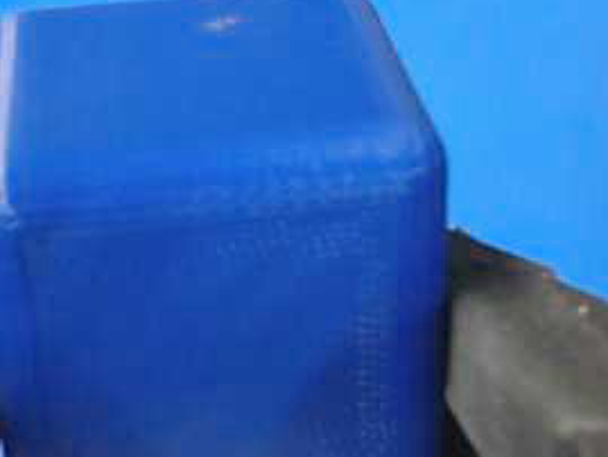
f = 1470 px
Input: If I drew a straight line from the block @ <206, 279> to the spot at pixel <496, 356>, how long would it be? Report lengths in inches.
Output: 0.9 in
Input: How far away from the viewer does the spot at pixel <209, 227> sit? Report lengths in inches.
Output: 4.6 in
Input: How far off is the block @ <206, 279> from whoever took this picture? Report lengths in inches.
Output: 4.7 in
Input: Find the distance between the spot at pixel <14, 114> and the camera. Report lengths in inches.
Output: 4.8 in
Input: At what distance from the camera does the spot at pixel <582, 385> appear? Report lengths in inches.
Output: 4.1 in
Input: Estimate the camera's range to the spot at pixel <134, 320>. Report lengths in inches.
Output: 4.8 in
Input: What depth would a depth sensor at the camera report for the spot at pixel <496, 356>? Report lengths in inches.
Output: 4.6 in
